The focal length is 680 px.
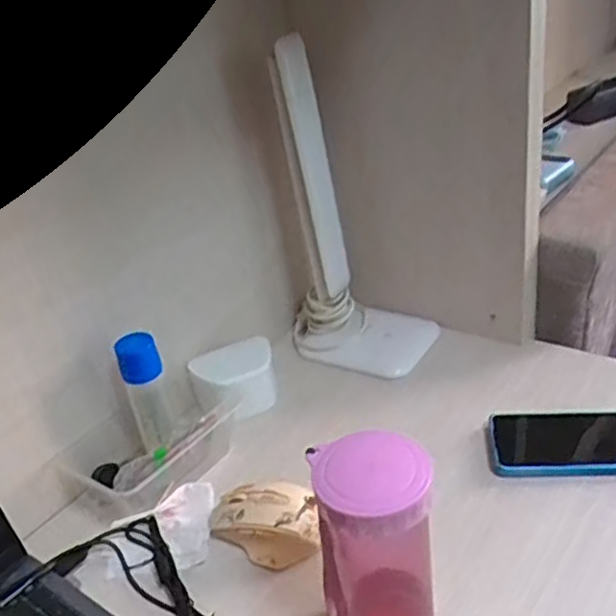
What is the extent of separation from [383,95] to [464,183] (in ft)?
0.43

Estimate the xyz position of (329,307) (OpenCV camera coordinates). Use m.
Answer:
(0.026, 0.000, 0.816)

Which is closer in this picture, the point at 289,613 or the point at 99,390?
the point at 289,613

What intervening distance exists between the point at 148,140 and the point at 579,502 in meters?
0.51

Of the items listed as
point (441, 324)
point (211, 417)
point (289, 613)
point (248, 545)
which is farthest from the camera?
point (441, 324)

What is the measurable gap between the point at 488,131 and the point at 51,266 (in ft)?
1.44

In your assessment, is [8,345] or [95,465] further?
[95,465]

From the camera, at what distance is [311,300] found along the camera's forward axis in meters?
0.83

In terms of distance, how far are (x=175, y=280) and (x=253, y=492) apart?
24.8cm

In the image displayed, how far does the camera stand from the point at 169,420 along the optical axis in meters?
0.67

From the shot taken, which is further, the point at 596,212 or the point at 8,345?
the point at 596,212

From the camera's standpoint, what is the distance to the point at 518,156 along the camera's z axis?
667 mm

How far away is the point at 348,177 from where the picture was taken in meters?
0.83

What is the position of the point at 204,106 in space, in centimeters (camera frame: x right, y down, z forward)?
(-10.4, -20.2, 69.3)

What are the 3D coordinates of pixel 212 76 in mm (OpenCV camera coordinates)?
(-96, -234, 698)

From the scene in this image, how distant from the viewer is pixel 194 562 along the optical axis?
0.57 m

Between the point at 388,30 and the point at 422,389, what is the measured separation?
0.38 metres

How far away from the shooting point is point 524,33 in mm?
612

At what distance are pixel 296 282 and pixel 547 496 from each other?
403mm

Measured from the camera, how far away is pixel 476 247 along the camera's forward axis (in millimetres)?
748

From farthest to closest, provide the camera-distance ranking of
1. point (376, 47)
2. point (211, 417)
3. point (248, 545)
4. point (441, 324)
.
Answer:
point (441, 324)
point (376, 47)
point (211, 417)
point (248, 545)

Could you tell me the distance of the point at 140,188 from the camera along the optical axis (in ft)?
2.18

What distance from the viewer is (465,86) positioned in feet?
2.23
